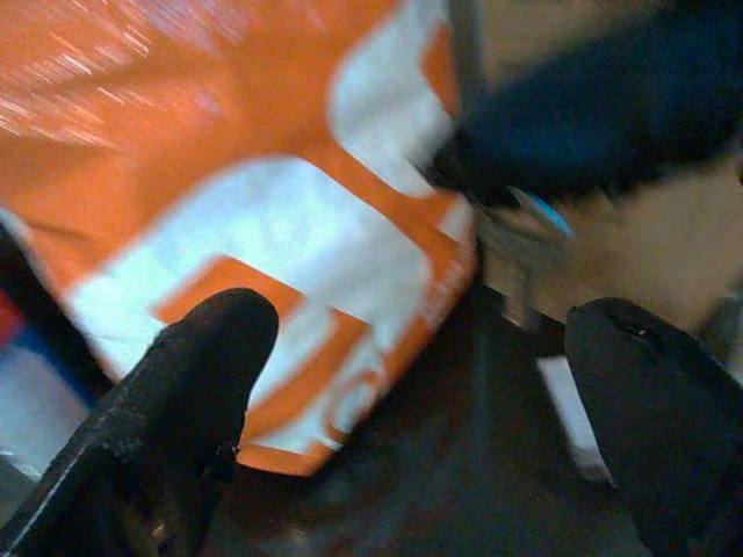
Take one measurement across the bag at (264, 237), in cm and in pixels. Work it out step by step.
Actual size: about 33.4 cm
Edges: (15, 237), (473, 237)
Size in the image = 473 - 15 = 458 px
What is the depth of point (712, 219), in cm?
31.9
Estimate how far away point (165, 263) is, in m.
0.25
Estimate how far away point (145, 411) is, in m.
0.06
